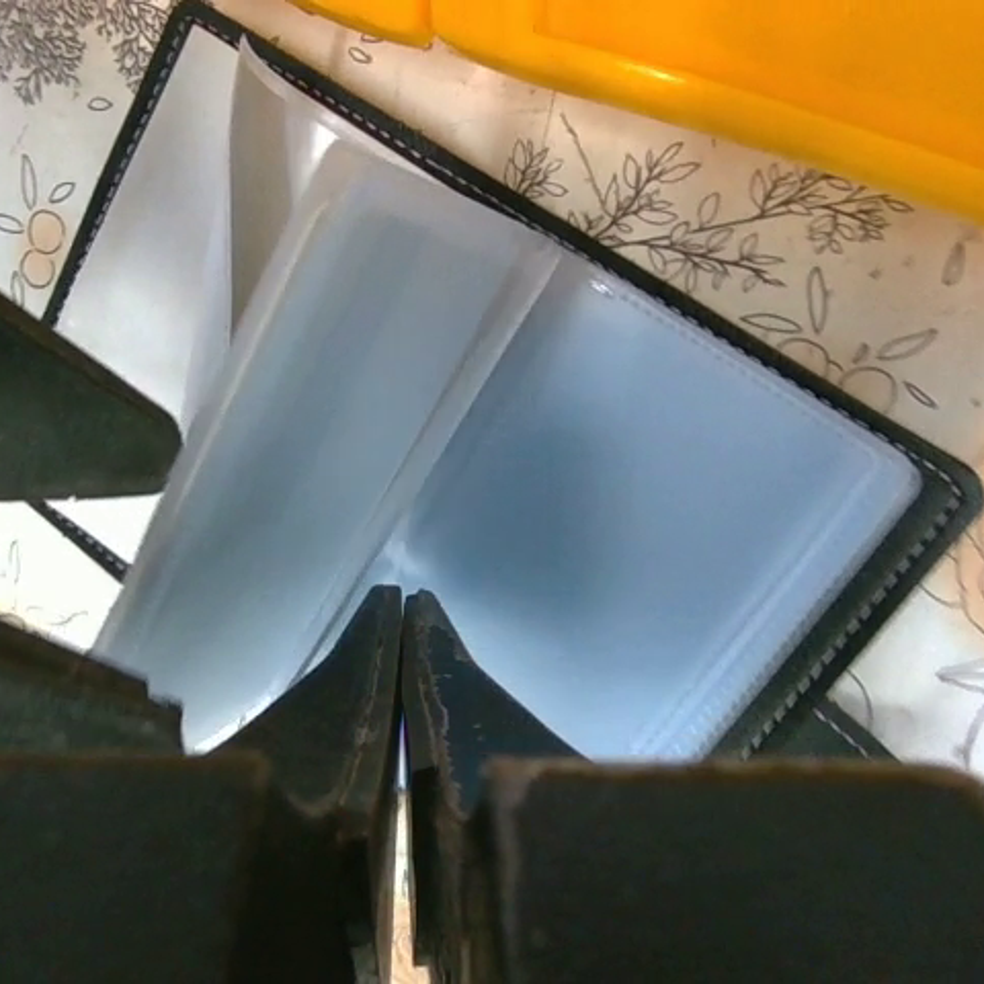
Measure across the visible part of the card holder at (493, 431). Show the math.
Real span ≈ 16.3 cm
Opposite edges: (59, 290), (777, 726)
Span in the image = √((777 − 59)² + (726 − 290)²) = 840 px
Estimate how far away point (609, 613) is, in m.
0.146
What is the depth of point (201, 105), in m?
0.171
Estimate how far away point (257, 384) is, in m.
0.130
